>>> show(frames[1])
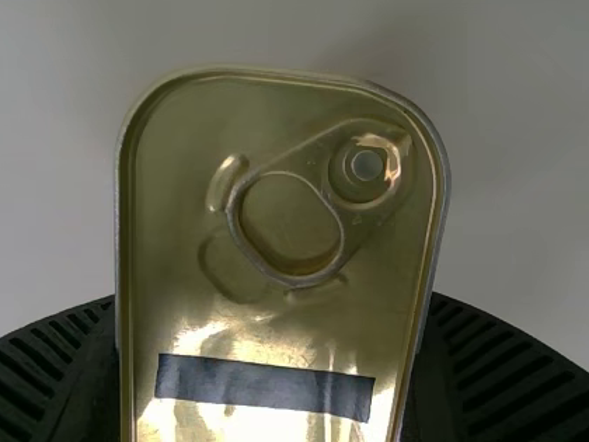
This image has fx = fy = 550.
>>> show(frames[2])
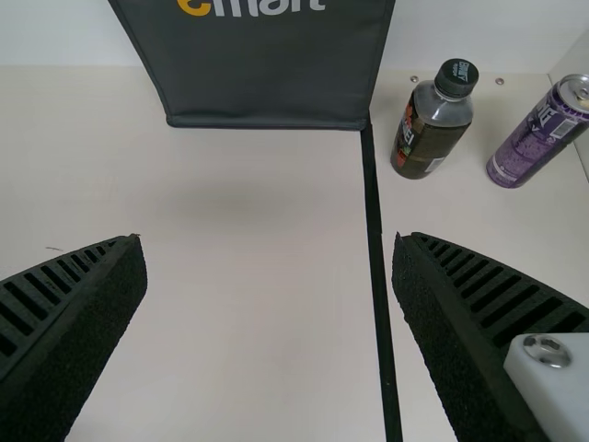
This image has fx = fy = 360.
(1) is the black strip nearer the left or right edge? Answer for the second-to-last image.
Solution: Left.
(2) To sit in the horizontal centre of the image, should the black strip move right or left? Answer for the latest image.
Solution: Left.
